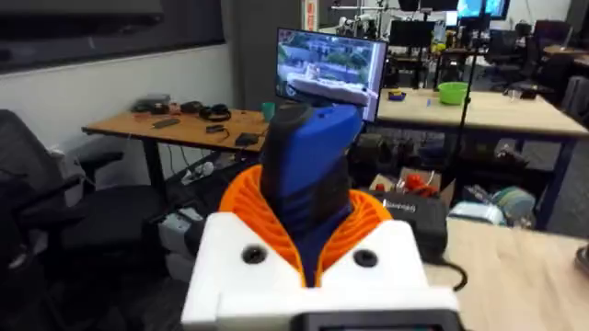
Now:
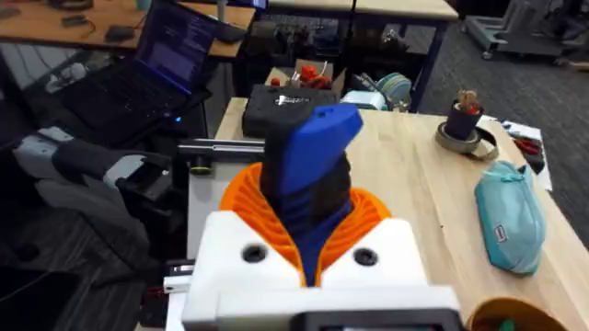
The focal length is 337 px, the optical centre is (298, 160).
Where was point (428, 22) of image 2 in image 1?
[550, 138]
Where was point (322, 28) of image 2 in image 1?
[428, 142]
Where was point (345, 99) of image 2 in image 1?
[455, 210]
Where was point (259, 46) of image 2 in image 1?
[363, 155]
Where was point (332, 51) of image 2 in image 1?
[438, 163]
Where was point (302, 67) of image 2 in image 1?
[407, 175]
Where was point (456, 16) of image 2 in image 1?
[584, 133]
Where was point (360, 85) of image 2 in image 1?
[472, 198]
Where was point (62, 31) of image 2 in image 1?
[203, 136]
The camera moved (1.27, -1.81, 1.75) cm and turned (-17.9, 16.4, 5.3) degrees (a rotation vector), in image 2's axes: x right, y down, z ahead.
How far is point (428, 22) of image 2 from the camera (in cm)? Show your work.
In image 1: (550, 138)
Lens distortion: small
Corrected for the turn = (550, 138) rotated by (17.9, -16.4, -5.3) degrees = (428, 20)
Disparity in y = 20 - 22 = -2 px, too small to triangulate
Depth by eye ≈ 208.6 cm
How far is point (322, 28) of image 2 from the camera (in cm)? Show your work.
In image 1: (428, 142)
Lens distortion: small
Corrected for the turn = (428, 142) rotated by (17.9, -16.4, -5.3) degrees = (323, 27)
Disparity in x = 323 - 322 = 1 px, too small to triangulate
Depth by eye ≈ 297.9 cm
